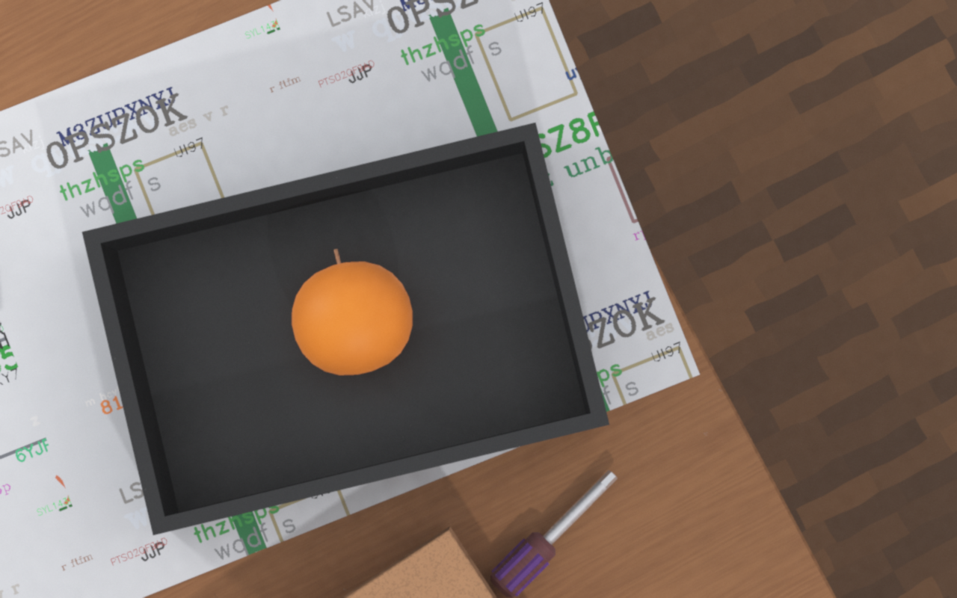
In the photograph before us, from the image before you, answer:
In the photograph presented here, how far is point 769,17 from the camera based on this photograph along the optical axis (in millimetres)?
2481

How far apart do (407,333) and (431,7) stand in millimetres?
230

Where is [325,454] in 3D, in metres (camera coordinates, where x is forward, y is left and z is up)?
(1.599, 0.102, -0.104)

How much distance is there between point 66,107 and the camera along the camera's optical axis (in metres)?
1.613

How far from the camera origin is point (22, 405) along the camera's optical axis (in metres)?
1.604

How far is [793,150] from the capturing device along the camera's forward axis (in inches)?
97.42

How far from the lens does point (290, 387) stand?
1.601 meters

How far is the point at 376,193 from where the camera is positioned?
5.273ft

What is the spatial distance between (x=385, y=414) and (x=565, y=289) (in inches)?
6.29

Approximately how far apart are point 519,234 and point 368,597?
0.865 feet

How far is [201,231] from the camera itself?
160.6cm

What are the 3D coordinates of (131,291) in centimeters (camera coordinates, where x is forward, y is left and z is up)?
(160.4, 23.3, 0.5)

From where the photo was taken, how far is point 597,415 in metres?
1.528

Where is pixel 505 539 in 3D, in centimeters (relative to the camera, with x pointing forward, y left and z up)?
(160.0, -1.8, -16.1)

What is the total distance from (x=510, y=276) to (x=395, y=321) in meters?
0.105

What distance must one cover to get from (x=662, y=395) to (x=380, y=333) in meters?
0.205

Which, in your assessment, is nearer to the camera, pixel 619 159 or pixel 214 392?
pixel 214 392

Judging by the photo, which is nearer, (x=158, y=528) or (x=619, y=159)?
(x=158, y=528)

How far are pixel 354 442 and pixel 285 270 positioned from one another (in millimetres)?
125

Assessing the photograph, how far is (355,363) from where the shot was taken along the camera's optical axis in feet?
5.047

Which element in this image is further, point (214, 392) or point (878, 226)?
point (878, 226)
